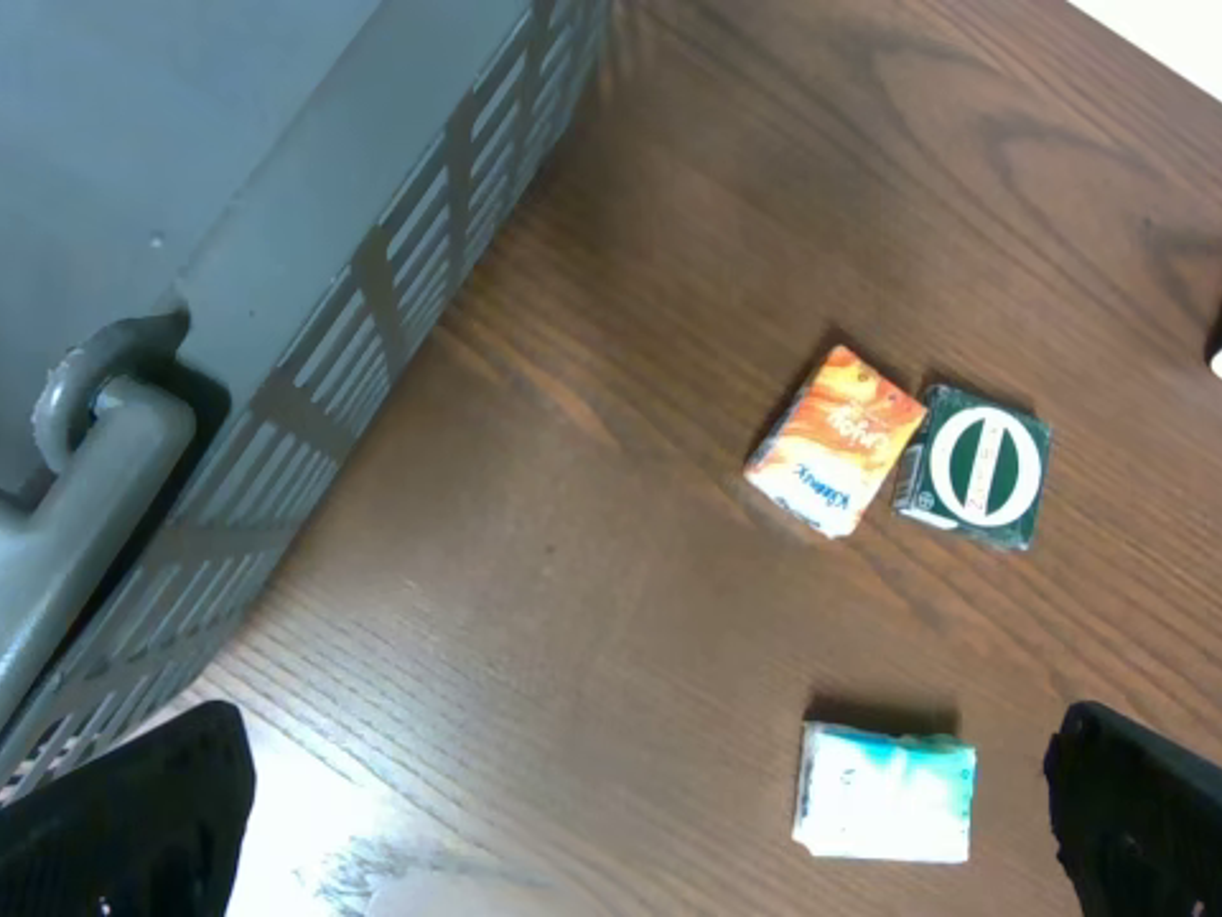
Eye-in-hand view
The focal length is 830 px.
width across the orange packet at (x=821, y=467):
5.3 centimetres
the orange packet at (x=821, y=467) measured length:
7.4 centimetres
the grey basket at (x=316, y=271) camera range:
17.5 centimetres
